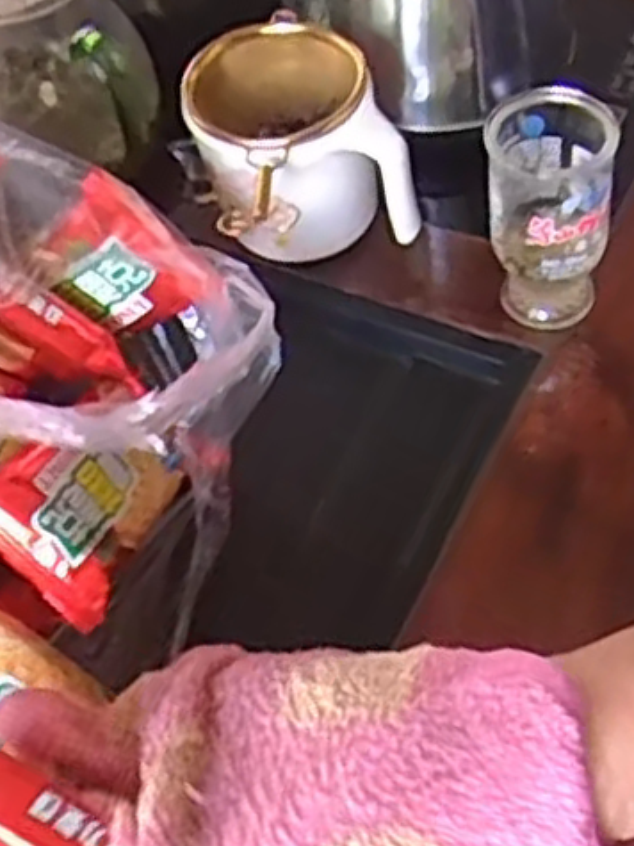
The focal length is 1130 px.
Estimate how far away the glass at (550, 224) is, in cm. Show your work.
Edge pixels: (550, 85), (550, 332)
Real size ~ 10.0 cm
Size in pixels = 332 - 85 = 247 px
Distance from the camera = focal length * real size / size in pixels = 1130 * 10.0 / 247 = 45.7 cm
